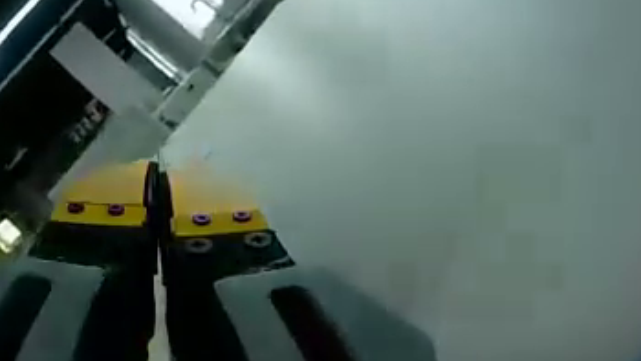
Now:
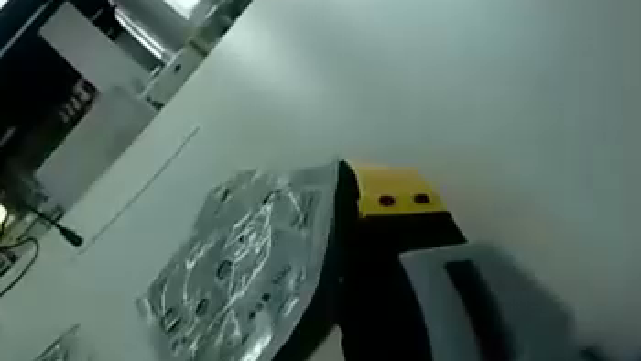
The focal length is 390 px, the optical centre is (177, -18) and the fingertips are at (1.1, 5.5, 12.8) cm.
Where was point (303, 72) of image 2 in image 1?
[316, 90]
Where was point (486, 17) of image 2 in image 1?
[495, 27]
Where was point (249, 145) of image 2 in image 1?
[265, 164]
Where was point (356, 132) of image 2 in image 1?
[367, 148]
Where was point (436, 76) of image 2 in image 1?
[449, 92]
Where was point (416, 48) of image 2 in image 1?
[429, 66]
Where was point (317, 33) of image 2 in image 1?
[330, 51]
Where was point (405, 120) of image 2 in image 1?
[418, 136]
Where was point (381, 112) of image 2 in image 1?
[395, 130]
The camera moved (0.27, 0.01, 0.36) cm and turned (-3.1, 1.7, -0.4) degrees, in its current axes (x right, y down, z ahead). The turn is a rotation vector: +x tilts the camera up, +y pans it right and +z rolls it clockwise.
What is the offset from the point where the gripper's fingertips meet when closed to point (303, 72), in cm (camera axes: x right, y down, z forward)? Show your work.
Match in image 1: (316, 90)
Lens distortion: too large to triangulate
Depth ≈ 31.3 cm
Right of the camera ≈ 10.7 cm
Down from the camera ≈ 7.7 cm
From the fingertips = (right, down, depth) − fingertips = (10.7, 7.7, 31.3) − (1.1, 5.5, 12.8) = (9.6, 2.2, 18.5) cm
Between the fingers? no
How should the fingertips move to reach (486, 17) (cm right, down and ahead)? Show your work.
Match in image 1: (495, 27)
Lens distortion: too large to triangulate
Depth ≈ 13.3 cm
Right of the camera ≈ 13.8 cm
Down from the camera ≈ 1.6 cm
From the fingertips = (right, down, depth) − fingertips = (13.8, 1.6, 13.3) − (1.1, 5.5, 12.8) = (12.7, -3.9, 0.5) cm
Between the fingers? no
